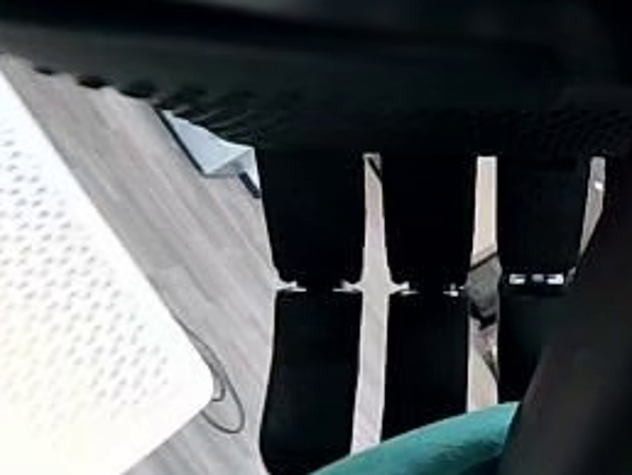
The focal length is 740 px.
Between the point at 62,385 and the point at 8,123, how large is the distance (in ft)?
0.598

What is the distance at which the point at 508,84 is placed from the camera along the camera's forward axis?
6.6cm

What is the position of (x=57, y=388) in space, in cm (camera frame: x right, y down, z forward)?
(-14.0, 8.6, 46.0)

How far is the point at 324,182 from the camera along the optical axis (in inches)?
6.29

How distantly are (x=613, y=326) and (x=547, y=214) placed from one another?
88mm

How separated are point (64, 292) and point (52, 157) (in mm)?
104

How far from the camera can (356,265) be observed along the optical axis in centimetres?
17.7

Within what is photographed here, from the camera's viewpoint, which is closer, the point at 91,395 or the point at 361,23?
the point at 361,23

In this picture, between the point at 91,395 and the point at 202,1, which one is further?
the point at 91,395

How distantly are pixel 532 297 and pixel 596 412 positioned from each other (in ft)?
0.299

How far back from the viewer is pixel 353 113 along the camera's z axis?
92 mm

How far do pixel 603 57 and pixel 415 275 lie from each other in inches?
4.31

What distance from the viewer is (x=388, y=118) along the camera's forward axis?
3.68 inches

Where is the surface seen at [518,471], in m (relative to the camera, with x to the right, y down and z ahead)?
(0.021, 0.025, 0.074)

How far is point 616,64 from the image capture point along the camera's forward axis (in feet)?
0.196

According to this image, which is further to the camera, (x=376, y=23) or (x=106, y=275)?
(x=106, y=275)

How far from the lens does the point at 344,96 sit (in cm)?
7.7

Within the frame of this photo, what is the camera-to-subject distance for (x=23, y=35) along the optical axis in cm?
7.0

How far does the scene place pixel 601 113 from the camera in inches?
3.34

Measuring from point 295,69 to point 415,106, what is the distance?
16 mm

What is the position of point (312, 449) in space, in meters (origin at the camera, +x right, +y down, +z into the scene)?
(-0.001, 0.048, 0.171)
